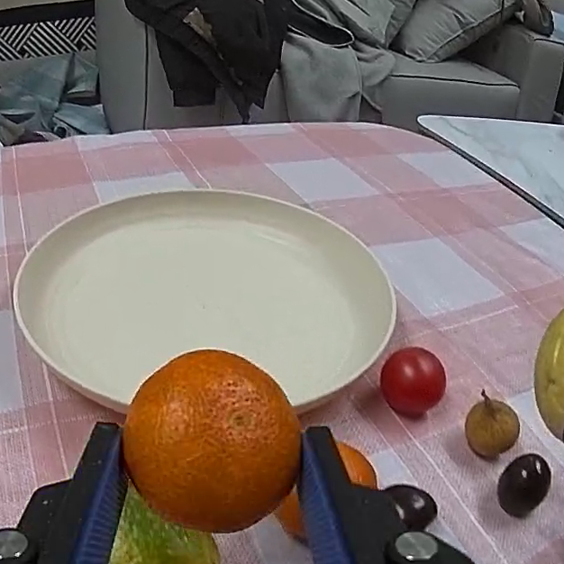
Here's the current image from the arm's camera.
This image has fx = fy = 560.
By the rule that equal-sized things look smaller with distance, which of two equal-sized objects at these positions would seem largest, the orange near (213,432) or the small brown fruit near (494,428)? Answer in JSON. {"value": "the orange"}
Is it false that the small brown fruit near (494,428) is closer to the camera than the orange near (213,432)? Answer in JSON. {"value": "yes"}
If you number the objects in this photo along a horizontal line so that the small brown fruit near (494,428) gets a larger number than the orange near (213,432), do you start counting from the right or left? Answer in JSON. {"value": "left"}
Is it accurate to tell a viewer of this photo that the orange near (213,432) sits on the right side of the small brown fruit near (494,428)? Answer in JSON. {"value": "no"}
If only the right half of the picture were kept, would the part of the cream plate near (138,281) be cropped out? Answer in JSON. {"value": "yes"}
